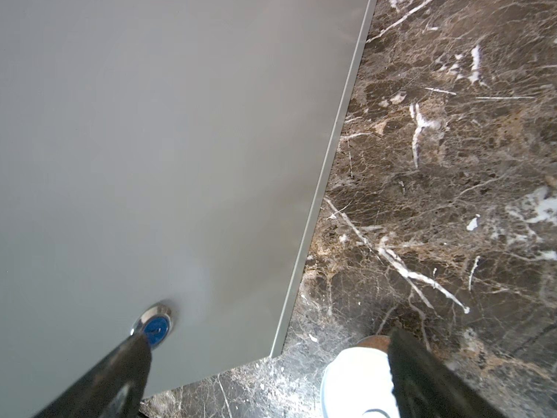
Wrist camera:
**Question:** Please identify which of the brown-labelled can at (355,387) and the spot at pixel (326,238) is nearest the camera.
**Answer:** the brown-labelled can at (355,387)

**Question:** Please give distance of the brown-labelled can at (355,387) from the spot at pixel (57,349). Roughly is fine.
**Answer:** 18 cm

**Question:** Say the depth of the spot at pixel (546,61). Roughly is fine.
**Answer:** 22 cm

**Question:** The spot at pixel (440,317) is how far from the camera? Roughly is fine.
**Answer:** 22 cm

